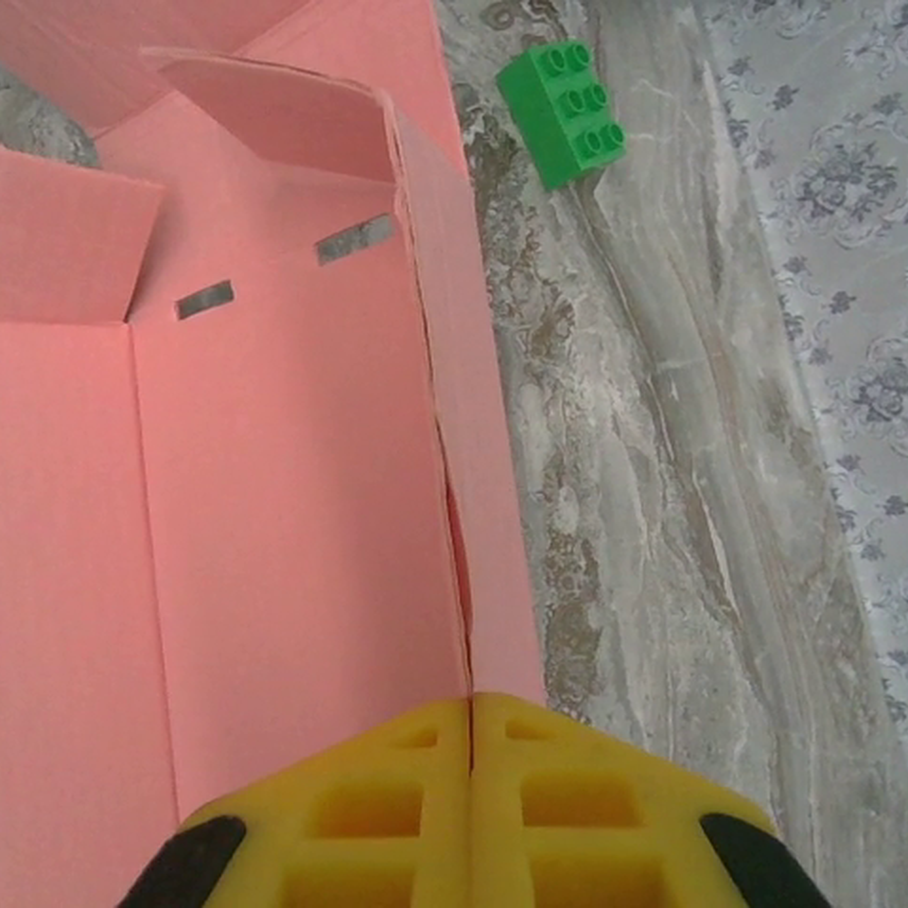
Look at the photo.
I'm about to grab the green block. How wide is it in cm? Just the number.
3.8
hey which is further back, the paper box or the green block
green block
